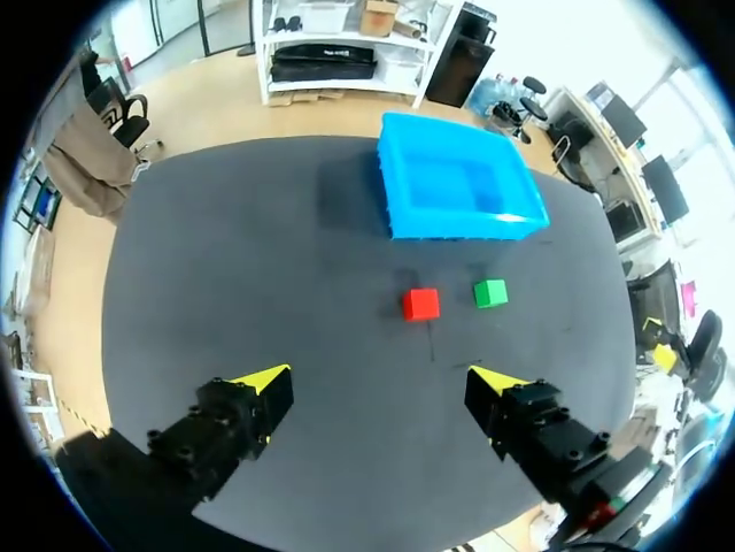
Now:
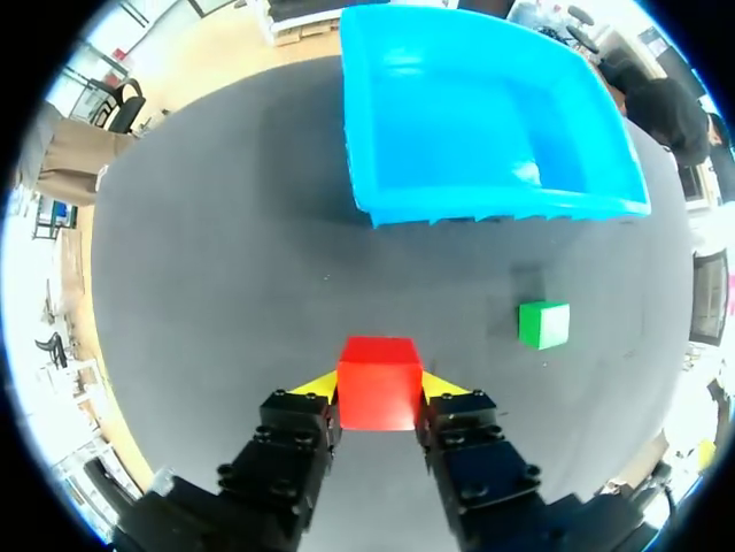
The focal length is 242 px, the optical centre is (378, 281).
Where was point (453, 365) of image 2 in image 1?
[439, 319]
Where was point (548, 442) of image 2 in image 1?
hidden
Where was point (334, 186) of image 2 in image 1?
[368, 216]
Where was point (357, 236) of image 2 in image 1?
[382, 243]
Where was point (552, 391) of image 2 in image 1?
[509, 346]
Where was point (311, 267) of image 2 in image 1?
[355, 258]
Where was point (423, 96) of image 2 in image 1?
[415, 171]
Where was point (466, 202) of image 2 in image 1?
[443, 216]
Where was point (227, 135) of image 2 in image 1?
[292, 172]
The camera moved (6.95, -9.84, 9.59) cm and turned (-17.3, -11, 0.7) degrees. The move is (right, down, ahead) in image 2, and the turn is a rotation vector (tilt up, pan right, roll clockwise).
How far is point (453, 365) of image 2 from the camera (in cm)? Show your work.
In image 1: (439, 319)
Lens distortion: small
With the camera's turn undone = (439, 319) rotated by (17.3, 11, -0.7) degrees = (492, 244)
Parallax in y = 244 - 365 = -121 px
Pixels from centre = 244 - 281 = -37 px
Depth = (focal length × move down - pixels from centre × move ahead) / parallax = (242 × (-9.84) - (-37) × 9.59) / (-121) = (-2381.28 - (-354.83)) / (-121) = -2026.45 / (-121) = 16.7 cm
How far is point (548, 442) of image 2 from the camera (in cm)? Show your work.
In image 1: hidden, so can't triangulate
Estimated depth ≈ 16.4 cm
